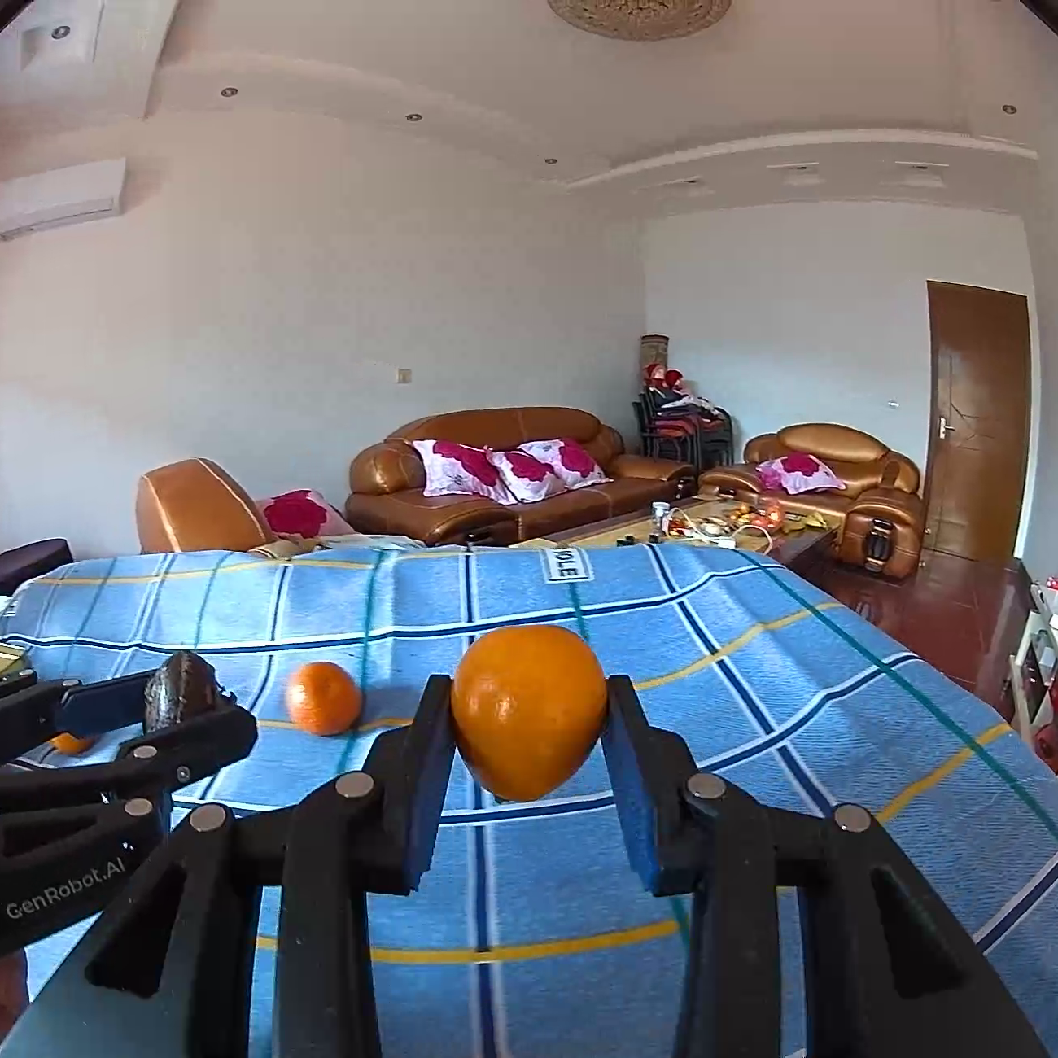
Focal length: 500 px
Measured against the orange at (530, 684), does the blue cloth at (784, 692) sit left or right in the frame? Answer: right
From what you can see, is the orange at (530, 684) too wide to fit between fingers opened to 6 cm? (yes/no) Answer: no
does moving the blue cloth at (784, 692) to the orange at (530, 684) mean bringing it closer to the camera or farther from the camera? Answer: closer
